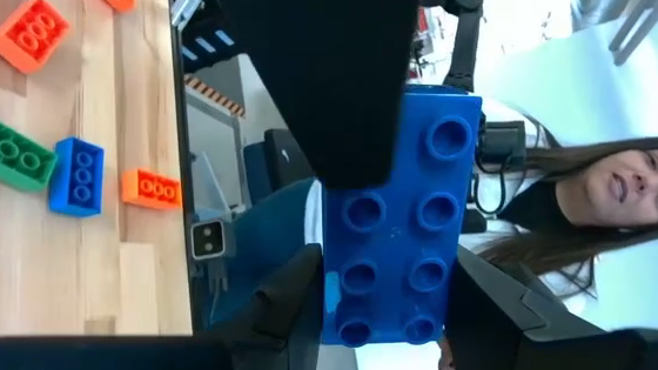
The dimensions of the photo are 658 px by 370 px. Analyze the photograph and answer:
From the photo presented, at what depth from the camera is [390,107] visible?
0.06 meters

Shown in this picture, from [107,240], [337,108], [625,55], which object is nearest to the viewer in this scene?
[337,108]

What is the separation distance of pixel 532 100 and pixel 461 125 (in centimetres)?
265.2

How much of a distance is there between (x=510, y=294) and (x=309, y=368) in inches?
1.76

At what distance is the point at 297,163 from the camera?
155.8 centimetres

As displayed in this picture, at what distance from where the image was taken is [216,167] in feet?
6.76

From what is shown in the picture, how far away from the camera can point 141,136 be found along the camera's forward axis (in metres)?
0.44

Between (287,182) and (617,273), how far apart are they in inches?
76.72

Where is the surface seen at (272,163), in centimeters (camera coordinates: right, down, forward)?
(-20.7, -7.7, 141.2)

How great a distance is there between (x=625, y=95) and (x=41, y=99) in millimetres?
2768

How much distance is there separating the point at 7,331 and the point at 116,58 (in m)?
0.30

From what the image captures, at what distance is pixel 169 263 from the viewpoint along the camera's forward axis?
1.428 ft

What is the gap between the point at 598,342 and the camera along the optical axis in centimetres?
4.2

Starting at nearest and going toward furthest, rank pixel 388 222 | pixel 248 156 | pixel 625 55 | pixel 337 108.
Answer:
pixel 337 108, pixel 388 222, pixel 248 156, pixel 625 55

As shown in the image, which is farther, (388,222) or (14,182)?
(14,182)

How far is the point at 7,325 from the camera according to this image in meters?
0.28

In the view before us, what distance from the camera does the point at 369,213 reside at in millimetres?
92

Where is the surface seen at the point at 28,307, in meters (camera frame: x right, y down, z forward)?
(-0.227, 0.093, 0.293)

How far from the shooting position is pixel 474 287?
7.7 centimetres

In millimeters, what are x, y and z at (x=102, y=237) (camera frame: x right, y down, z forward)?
(-213, 50, 365)

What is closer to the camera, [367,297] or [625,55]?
[367,297]

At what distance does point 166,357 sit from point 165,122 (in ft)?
1.64
